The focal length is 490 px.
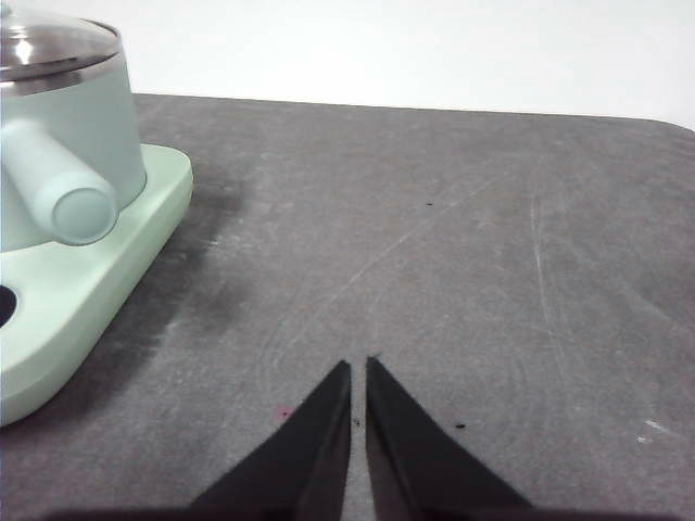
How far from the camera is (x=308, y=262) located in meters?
0.364

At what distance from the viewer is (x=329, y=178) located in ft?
1.594

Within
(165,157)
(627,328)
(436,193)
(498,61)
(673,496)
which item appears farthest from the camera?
(498,61)

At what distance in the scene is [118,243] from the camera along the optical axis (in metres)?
0.274

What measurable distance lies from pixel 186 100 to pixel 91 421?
0.529m

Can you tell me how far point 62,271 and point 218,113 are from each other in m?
0.429

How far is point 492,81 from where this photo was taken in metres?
0.673

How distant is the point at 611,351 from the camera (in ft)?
0.988

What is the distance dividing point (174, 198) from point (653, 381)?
0.319m

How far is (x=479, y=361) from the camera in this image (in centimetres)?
28.8

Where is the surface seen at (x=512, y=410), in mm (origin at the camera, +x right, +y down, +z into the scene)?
(82, 80, 260)

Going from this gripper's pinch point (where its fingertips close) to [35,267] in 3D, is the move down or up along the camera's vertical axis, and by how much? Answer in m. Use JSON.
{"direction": "up", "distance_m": 0.025}

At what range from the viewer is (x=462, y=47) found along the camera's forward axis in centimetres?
64.9

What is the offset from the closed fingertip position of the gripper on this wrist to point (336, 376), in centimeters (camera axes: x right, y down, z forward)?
(-0.6, -0.3, -1.2)

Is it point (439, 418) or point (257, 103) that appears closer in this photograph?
point (439, 418)

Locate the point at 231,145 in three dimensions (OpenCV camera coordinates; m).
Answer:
(-0.138, -0.125, 0.544)

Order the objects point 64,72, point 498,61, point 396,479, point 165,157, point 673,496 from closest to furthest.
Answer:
point 396,479
point 673,496
point 64,72
point 165,157
point 498,61

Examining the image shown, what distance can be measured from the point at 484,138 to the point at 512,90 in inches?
4.94

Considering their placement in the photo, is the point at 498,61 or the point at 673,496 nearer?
the point at 673,496

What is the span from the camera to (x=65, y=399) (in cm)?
25.2

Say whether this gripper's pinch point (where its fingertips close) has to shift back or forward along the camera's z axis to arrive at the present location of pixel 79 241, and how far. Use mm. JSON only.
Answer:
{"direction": "forward", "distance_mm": 77}

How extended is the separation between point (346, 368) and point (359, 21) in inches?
24.12

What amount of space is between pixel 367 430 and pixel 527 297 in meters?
0.256

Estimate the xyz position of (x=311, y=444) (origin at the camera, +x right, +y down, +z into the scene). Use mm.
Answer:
(-8, 31, 82)

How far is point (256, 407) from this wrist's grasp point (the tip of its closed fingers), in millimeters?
148

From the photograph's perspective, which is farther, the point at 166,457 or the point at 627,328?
the point at 627,328

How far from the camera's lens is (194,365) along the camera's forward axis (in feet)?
0.903
